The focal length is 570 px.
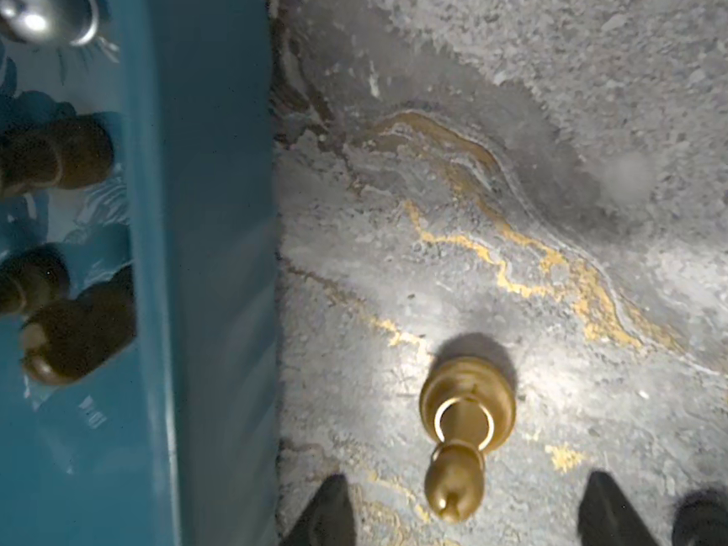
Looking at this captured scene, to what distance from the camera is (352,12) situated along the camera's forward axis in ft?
0.441

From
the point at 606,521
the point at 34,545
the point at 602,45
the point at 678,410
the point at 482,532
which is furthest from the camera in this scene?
the point at 34,545

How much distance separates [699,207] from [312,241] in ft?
0.327

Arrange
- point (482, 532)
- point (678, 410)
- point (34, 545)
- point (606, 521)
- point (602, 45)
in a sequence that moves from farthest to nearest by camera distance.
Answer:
point (34, 545), point (482, 532), point (678, 410), point (602, 45), point (606, 521)

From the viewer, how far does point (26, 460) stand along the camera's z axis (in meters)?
0.200

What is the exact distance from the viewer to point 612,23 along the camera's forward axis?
117mm

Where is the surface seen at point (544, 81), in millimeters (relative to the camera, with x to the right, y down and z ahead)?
(43, -43, 126)

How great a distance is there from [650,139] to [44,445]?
0.191m

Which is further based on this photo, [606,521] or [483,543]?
[483,543]

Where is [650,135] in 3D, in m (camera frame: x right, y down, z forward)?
(0.069, -0.031, 0.123)

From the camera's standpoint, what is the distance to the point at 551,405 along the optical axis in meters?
0.152

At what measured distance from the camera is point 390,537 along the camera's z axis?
18.0 cm

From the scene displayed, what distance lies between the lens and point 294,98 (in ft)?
0.478

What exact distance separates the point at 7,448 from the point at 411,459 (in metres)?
0.122

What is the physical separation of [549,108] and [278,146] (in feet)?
0.231

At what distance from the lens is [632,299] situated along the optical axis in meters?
0.137

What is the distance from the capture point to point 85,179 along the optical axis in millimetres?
160

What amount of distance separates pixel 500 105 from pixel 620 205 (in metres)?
0.038

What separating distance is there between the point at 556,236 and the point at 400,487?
0.083 m

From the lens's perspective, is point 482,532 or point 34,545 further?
point 34,545

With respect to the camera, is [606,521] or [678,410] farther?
[678,410]

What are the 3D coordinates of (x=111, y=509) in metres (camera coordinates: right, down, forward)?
(-0.072, 0.063, 0.198)

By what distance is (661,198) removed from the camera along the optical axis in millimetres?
126
